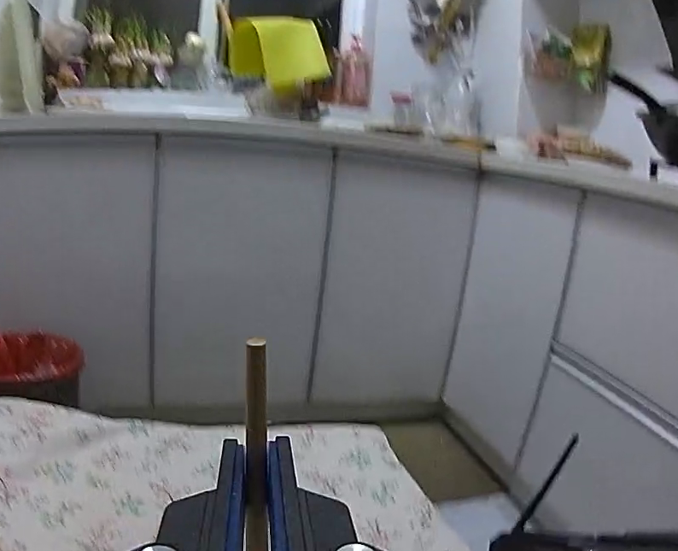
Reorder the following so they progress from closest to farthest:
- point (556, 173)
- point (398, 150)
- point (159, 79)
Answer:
point (556, 173)
point (398, 150)
point (159, 79)

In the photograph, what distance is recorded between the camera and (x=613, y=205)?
2.934 feet

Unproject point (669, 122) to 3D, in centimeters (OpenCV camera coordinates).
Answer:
(68.5, -32.2, 89.0)

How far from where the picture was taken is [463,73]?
1723 mm

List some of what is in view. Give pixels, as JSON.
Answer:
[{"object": "black chopstick", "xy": [547, 484]}]

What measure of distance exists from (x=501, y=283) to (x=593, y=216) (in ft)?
1.09

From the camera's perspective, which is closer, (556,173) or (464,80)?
(556,173)

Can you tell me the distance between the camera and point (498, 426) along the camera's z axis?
3.963 ft

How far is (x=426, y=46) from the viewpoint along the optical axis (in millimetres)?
1744

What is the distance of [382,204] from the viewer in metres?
1.26

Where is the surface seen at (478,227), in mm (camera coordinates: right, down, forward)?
(364, -127, 1335)

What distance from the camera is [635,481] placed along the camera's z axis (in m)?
0.78

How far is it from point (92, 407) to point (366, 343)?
2.312ft

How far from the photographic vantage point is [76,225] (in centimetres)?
103.7

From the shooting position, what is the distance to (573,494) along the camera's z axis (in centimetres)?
92.7

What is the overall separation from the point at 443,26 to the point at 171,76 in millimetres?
954

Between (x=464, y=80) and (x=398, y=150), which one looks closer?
(x=398, y=150)

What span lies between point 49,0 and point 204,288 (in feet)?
3.91
